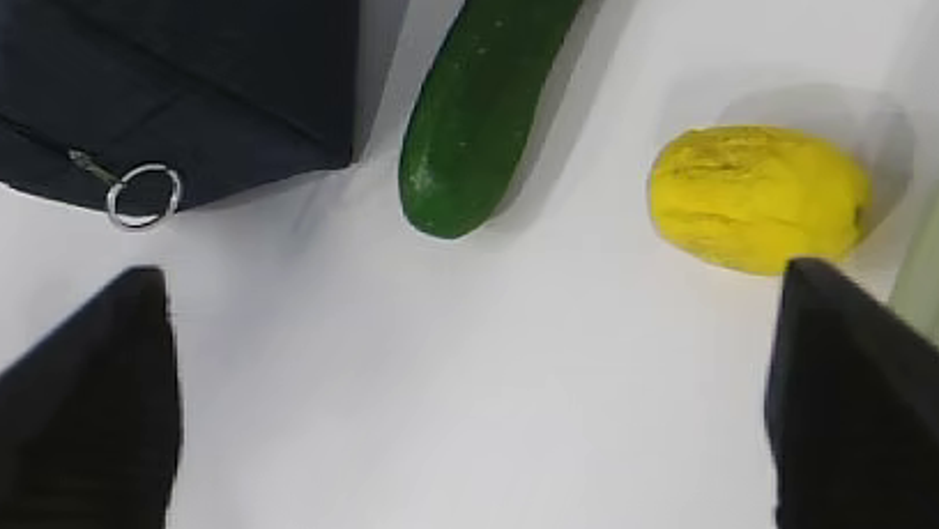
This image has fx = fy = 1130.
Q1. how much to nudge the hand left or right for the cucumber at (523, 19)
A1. 2.6 centimetres to the right

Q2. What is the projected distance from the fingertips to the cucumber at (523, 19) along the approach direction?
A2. 28.8 centimetres

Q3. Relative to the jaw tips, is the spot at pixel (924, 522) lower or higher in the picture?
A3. lower

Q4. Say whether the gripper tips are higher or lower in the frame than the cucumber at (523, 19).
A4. lower

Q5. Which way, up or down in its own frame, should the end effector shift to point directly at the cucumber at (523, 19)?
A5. down

